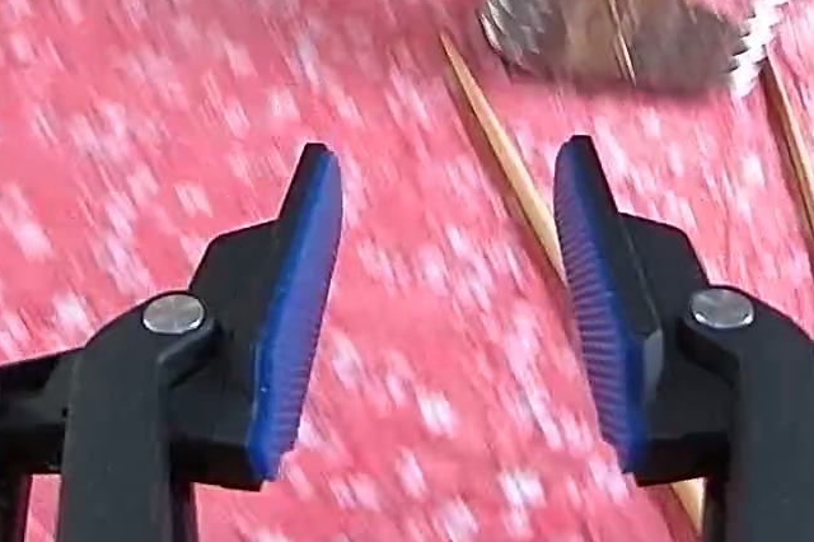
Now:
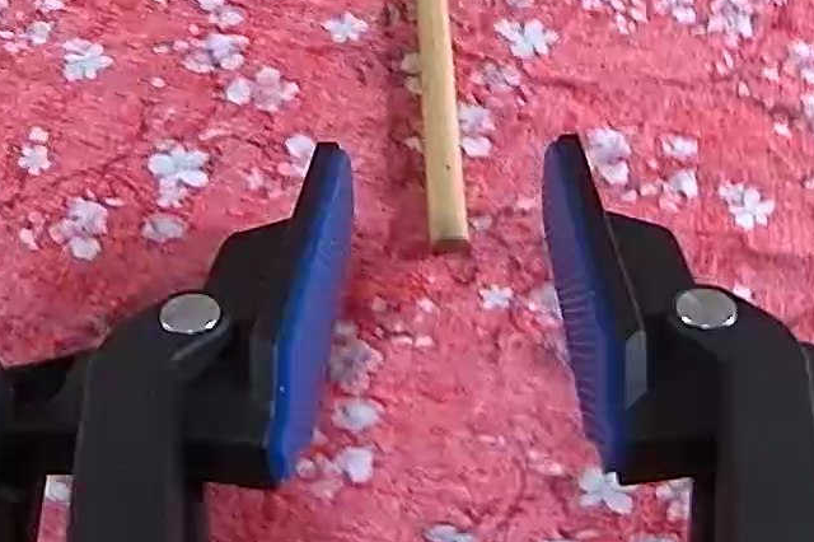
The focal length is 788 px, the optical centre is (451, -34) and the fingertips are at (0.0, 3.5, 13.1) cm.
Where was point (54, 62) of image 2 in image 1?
[13, 235]
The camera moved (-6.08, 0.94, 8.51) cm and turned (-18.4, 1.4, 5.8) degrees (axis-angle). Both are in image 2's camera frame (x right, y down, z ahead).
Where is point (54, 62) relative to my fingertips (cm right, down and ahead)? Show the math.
Match in image 1: (13, 235)
Lens distortion: too large to triangulate
Depth by eye ≈ 15.3 cm
Right of the camera ≈ -8.5 cm
Down from the camera ≈ 2.1 cm
From the fingertips = (right, down, depth) - fingertips = (-8.5, 2.1, 15.3) - (0.0, 3.5, 13.1) = (-8.5, -1.4, 2.2) cm
Between the fingers? no
